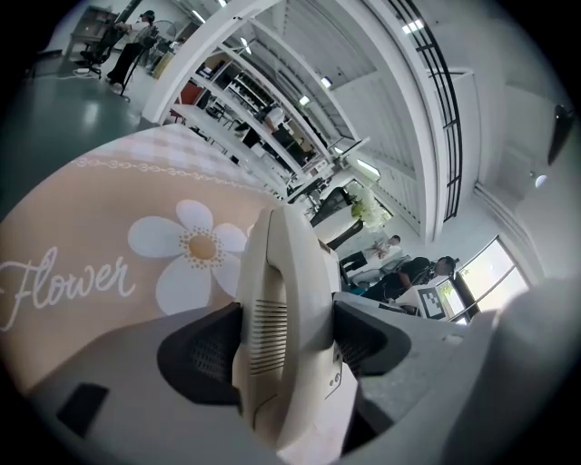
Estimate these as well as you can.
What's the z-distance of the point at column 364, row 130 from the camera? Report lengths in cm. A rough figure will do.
265 cm

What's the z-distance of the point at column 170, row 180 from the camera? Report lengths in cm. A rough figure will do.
18 cm

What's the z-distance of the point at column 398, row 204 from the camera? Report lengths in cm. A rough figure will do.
361 cm

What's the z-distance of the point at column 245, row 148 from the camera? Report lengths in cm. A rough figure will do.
174 cm

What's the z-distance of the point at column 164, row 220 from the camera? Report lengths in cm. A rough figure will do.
15 cm

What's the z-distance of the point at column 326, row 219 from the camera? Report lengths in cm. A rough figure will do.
44 cm

